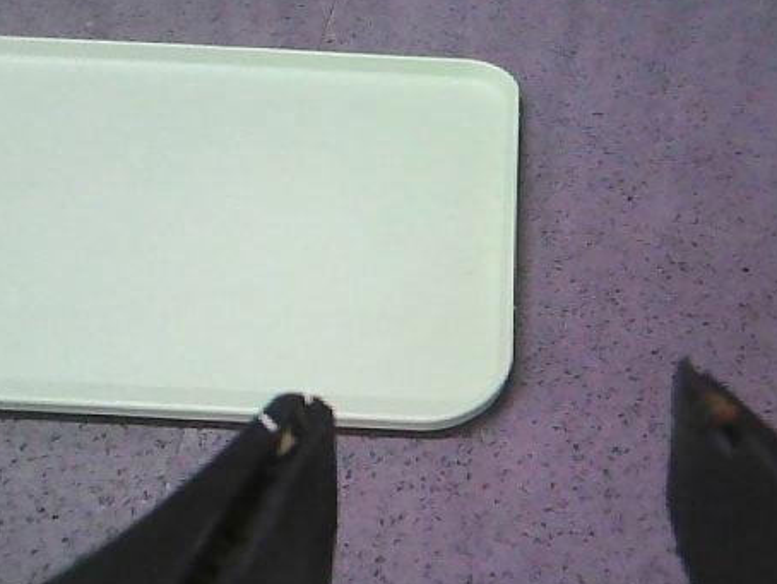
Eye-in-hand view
The tray at 187,232, left of the hand or right of it?
a. left
b. right
a
How far away from the viewer does the tray at 187,232 sit?
a. 60 cm
b. 40 cm
b
